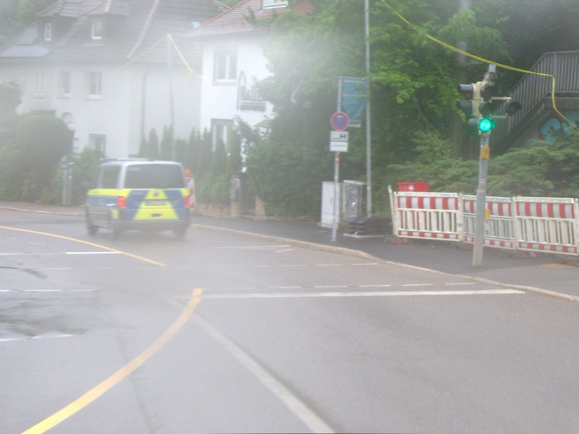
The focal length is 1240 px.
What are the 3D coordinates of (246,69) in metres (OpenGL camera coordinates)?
(-1.56, 5.34, -45.38)

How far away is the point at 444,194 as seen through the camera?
84.6ft

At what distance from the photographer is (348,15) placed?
99.9ft

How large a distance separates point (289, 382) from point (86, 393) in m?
1.61

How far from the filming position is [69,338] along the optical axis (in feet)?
40.1

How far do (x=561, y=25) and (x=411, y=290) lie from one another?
13912 millimetres

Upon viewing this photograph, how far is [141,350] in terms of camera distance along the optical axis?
38.2 ft

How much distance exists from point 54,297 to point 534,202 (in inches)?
387

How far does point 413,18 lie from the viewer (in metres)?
28.9

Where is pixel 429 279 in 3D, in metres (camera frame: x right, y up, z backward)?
(2.25, -0.99, -19.84)

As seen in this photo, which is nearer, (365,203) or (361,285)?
(361,285)

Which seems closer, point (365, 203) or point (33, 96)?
point (365, 203)

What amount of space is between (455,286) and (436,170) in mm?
9331

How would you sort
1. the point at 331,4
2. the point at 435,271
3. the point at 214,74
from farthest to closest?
the point at 214,74, the point at 331,4, the point at 435,271

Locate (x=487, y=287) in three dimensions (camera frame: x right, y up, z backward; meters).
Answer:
(2.97, -1.05, -18.57)

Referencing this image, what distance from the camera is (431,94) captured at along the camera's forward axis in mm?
30641

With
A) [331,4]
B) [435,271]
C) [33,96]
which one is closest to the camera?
[435,271]

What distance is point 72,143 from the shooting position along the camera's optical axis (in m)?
53.1

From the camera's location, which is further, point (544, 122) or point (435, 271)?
point (544, 122)

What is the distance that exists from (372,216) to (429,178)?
375cm

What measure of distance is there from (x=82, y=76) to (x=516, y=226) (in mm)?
37550

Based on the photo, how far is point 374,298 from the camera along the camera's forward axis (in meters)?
16.6

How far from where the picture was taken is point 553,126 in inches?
1112
